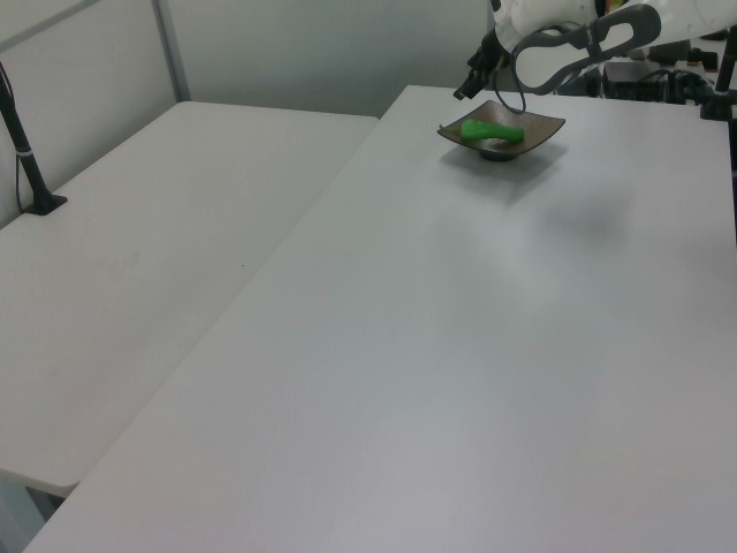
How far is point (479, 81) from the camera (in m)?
1.367
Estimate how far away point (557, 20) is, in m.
1.212
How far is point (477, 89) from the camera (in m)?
1.384
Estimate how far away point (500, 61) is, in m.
1.348
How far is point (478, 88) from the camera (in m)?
1.381
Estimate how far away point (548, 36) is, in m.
1.166
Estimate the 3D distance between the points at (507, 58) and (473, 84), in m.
0.081
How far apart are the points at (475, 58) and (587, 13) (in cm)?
32.3
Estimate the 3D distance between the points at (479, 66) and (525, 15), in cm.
16.5
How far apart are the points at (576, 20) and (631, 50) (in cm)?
15.9
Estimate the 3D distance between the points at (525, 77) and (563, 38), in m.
0.091
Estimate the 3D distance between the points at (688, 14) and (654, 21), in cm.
4.5
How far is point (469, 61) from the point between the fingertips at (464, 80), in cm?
4.5
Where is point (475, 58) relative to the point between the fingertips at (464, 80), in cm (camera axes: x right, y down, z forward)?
2.1, -4.5, -0.3
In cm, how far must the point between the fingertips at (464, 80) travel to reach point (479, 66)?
9.1
